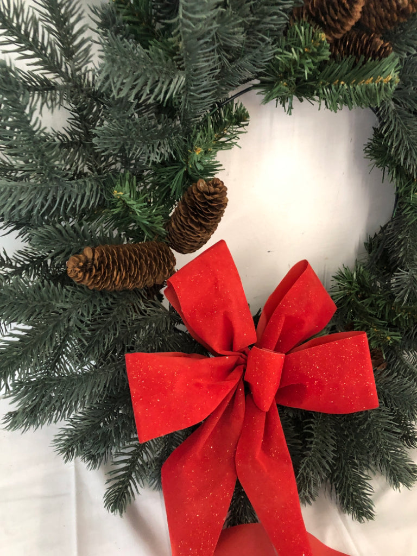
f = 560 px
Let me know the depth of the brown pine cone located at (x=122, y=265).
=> The camera sees the brown pine cone located at (x=122, y=265) at a depth of 0.488 m.
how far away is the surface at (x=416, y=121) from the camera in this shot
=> The surface at (x=416, y=121) appears at a camera distance of 0.597 m.
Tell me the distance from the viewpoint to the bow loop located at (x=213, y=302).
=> Along the camera's viewing axis, the bow loop located at (x=213, y=302) is 0.539 m out.
